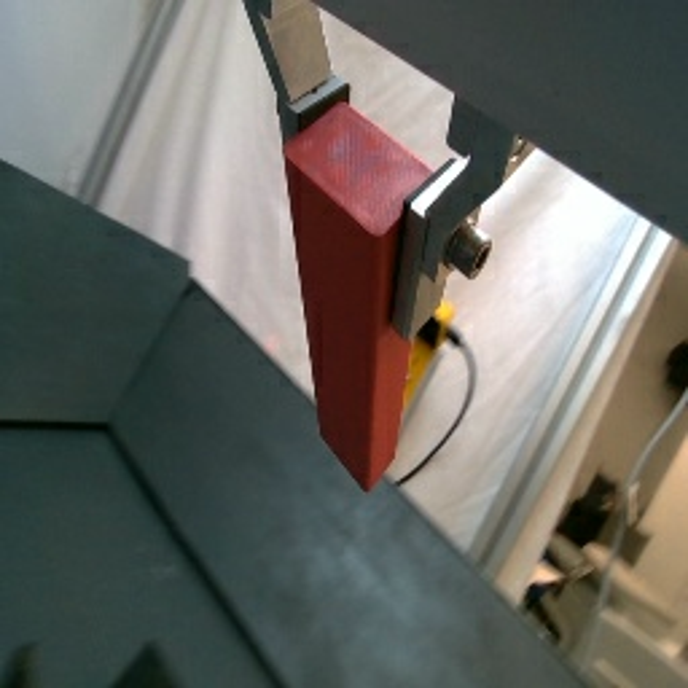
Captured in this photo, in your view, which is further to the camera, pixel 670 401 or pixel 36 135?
pixel 670 401

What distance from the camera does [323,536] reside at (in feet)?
1.508

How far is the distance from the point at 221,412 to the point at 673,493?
4.355 m

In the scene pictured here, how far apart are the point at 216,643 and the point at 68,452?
8.78 inches

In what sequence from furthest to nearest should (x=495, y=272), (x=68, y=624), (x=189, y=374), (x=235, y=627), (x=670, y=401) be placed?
(x=670, y=401)
(x=495, y=272)
(x=189, y=374)
(x=235, y=627)
(x=68, y=624)

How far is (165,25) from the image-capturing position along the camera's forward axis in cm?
101.8

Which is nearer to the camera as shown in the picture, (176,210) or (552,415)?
(552,415)

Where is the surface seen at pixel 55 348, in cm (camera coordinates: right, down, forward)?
(-31.2, 0.1, 46.3)

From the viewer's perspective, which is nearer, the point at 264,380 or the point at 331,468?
the point at 331,468

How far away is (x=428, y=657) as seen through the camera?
40.4 cm

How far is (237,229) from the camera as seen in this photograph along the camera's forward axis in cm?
78.5

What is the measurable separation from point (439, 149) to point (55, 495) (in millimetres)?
632

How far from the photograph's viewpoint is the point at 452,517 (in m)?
0.566

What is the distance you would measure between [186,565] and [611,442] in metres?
4.674

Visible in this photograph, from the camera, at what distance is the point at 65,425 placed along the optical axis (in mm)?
471

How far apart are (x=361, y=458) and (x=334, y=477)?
31.0 centimetres

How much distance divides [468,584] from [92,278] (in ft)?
1.684

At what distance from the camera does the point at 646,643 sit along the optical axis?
3.125 feet

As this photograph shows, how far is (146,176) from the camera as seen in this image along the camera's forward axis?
941mm

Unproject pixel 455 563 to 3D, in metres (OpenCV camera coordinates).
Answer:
(0.131, 0.177, 0.458)

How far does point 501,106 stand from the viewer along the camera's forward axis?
7.2 centimetres

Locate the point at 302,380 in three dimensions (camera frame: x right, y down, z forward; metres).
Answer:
(-0.052, 0.039, 0.662)

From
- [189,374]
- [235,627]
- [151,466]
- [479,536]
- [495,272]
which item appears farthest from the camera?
[495,272]
